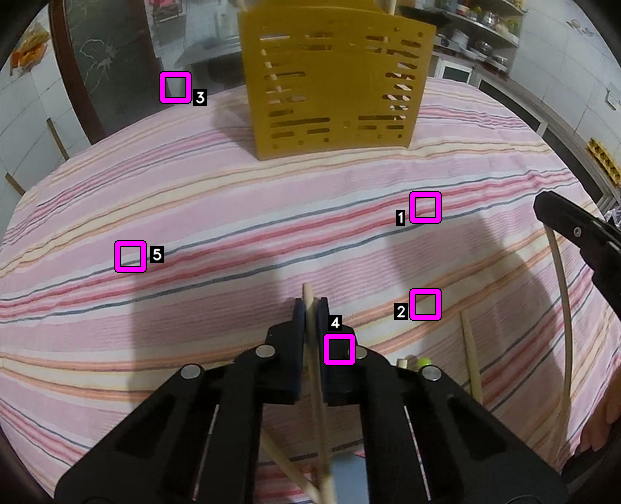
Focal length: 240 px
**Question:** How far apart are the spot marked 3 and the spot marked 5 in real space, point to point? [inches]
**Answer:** about 57.0 inches

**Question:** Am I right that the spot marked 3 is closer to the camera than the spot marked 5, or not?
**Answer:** no

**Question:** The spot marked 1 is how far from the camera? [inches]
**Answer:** about 6.4 inches

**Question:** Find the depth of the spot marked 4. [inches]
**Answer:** about 3.2 inches

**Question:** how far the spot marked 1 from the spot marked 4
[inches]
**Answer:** about 5.0 inches

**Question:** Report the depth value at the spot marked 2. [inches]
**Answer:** about 4.9 inches

